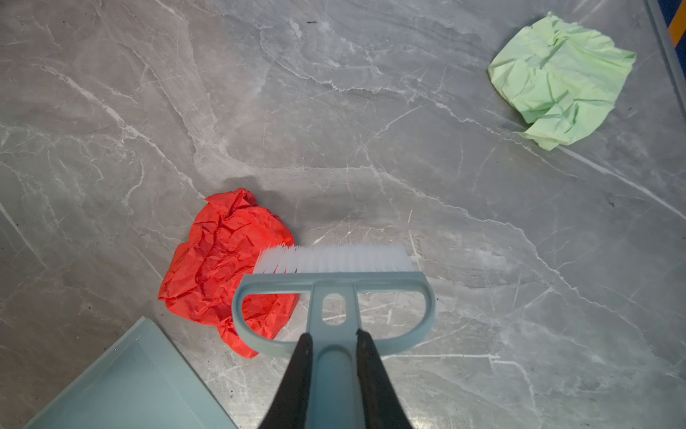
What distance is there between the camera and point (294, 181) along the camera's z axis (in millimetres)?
228

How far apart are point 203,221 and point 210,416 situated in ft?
0.481

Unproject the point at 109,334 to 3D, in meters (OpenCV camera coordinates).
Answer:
(-0.192, 0.101, 0.205)

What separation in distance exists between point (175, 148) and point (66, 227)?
0.117 metres

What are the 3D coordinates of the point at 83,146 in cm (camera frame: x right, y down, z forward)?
(-24.7, -5.6, 23.6)

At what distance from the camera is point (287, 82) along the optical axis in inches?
9.70

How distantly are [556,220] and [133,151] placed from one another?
0.402m

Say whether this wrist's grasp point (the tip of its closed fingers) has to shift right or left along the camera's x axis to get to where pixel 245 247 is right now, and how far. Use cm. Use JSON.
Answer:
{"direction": "left", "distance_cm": 7.4}

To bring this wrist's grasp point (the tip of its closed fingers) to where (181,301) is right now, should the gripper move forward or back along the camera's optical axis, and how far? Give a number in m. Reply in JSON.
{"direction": "forward", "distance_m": 0.083}

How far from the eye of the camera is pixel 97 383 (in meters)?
0.198

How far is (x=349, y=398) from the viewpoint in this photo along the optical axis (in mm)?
64

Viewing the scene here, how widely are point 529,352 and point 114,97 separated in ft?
1.459

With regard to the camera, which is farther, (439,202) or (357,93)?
(357,93)

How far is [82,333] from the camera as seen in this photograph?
0.674 feet

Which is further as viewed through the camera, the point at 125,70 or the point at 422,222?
the point at 125,70

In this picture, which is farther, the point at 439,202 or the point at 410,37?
the point at 410,37

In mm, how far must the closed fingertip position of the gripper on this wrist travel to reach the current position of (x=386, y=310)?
124

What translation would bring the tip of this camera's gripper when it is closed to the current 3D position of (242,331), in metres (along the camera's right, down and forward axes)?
(-0.039, 0.000, 0.010)

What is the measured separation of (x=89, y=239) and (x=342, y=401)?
27.6 centimetres

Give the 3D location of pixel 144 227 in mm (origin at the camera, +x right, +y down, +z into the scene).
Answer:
(-174, 17, 221)

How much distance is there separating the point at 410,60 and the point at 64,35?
37.3 cm

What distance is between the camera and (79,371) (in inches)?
7.88

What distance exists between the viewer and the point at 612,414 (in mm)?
190

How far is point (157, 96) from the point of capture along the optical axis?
245mm

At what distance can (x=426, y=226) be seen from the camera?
0.218m
